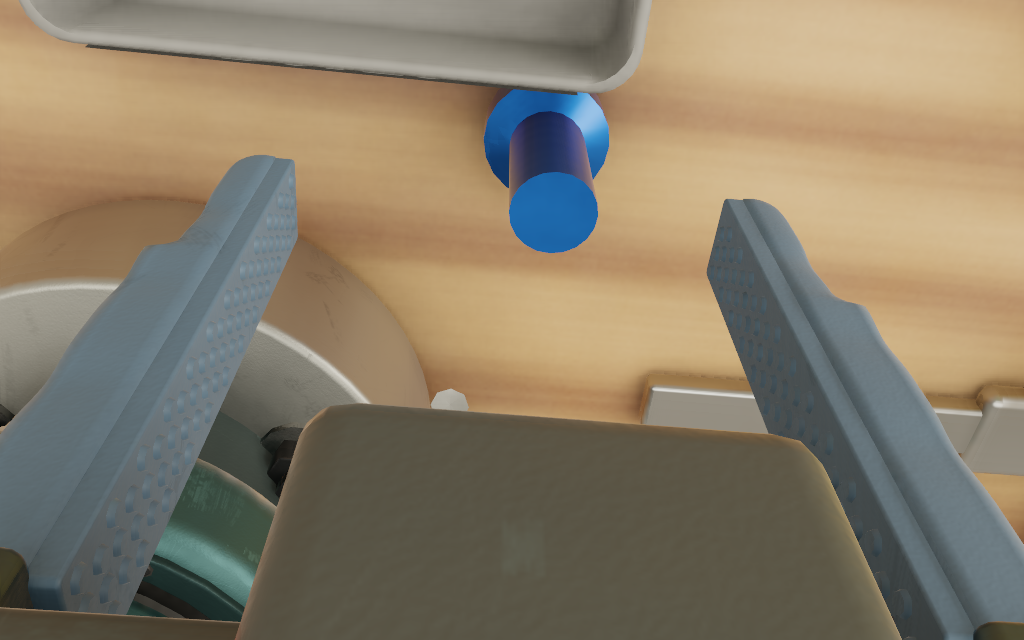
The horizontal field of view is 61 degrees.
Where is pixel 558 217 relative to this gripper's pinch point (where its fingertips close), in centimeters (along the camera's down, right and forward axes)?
(-0.2, 1.1, 1.7)

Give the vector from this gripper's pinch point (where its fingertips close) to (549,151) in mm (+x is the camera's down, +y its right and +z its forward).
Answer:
(-17, 9, 21)

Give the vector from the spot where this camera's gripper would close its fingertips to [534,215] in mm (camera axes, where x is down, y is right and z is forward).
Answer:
(-2, 6, 17)

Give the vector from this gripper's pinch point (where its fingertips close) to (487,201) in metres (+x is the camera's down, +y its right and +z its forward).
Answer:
(-0.013, -0.006, 0.071)

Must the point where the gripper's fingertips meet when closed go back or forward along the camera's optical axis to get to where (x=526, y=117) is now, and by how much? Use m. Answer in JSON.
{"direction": "forward", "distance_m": 0.044}

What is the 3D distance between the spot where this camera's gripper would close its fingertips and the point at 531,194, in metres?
0.016

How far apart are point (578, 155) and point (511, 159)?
0.018 m

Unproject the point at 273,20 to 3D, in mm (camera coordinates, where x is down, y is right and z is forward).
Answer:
(-70, -56, 201)

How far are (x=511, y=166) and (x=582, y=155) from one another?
0.016 metres

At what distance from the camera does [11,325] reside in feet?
0.676

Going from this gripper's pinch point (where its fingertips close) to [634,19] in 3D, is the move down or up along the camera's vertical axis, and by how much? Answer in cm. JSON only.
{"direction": "up", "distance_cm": 4.3}

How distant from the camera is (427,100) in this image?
0.734 feet

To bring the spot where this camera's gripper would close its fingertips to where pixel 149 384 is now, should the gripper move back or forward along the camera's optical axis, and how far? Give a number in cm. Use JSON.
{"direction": "back", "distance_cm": 6.7}

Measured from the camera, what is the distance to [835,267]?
0.821 feet

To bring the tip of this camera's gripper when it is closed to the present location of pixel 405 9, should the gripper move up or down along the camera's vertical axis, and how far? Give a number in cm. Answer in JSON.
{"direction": "up", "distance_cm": 5.5}

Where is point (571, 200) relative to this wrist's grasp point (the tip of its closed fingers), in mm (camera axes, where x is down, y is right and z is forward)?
(-5, 13, 15)

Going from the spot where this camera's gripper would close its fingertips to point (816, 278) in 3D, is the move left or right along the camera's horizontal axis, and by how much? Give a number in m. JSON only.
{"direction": "right", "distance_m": 0.050}

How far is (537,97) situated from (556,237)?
0.044m

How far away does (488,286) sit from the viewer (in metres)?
0.254

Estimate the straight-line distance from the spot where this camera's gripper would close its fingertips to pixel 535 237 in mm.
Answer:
20
